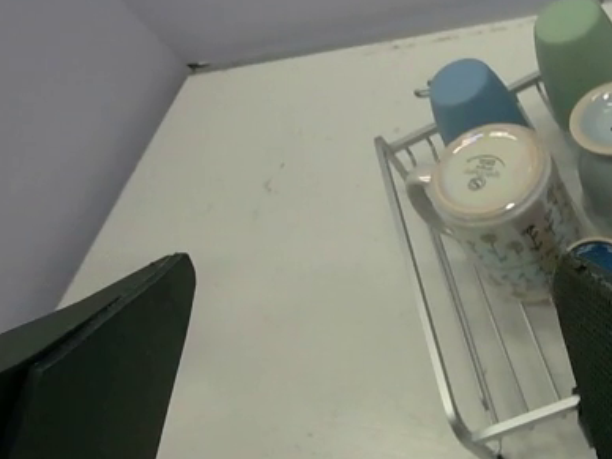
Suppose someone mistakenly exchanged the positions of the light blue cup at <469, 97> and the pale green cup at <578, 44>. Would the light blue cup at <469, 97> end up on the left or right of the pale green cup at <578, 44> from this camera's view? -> Right
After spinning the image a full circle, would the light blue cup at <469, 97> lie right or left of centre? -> Right
